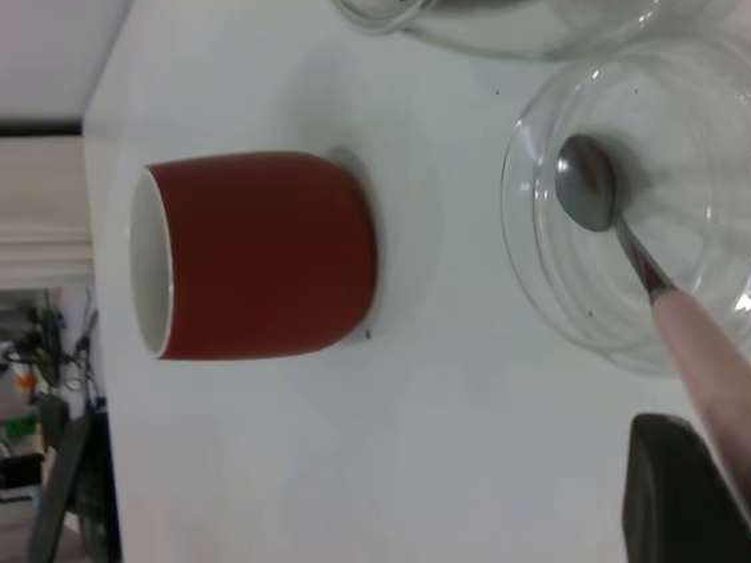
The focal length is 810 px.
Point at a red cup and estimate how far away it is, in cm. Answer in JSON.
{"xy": [253, 250], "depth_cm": 31.5}
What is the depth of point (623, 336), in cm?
22.9
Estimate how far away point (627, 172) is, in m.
0.224
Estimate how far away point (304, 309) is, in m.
0.331
